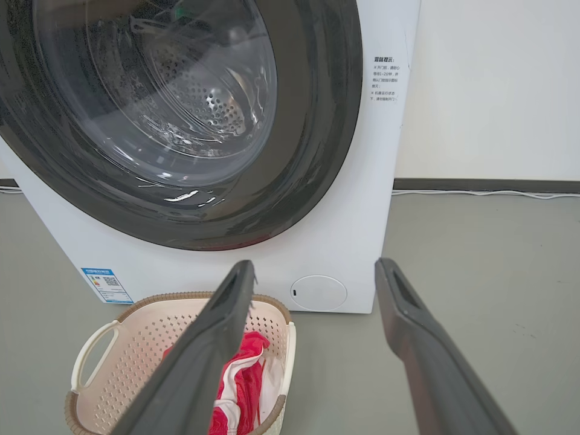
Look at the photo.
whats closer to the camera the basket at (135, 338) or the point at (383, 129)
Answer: point at (383, 129)
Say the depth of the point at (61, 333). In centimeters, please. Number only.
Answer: 66.0
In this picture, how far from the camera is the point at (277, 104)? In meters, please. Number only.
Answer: 0.336
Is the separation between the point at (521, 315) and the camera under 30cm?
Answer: No
